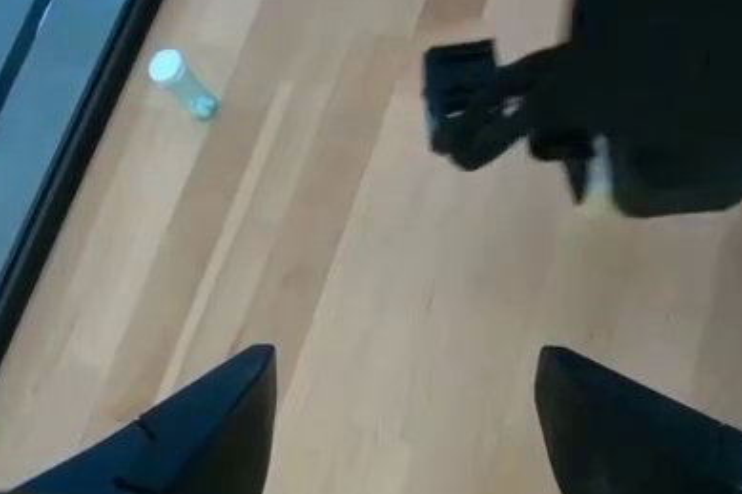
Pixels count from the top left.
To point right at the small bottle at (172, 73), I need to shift 14 cm to the left and 4 cm up.
